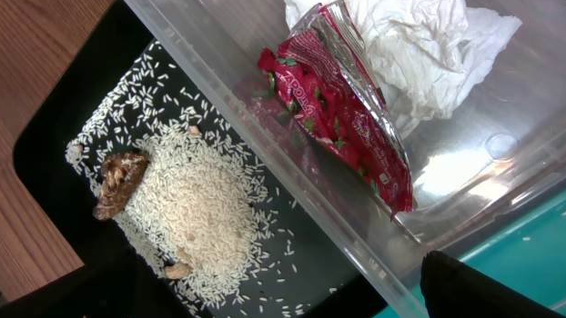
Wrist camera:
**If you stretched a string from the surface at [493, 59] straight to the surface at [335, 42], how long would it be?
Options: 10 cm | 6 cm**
10 cm

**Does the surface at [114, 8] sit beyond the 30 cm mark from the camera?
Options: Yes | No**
No

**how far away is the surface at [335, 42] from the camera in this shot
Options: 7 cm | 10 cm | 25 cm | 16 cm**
16 cm

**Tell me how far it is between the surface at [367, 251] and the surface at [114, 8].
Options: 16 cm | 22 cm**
22 cm

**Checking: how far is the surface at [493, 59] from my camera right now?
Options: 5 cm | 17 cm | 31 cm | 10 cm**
17 cm

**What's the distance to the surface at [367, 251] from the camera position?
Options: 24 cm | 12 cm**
12 cm

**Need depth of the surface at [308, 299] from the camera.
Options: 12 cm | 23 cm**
23 cm

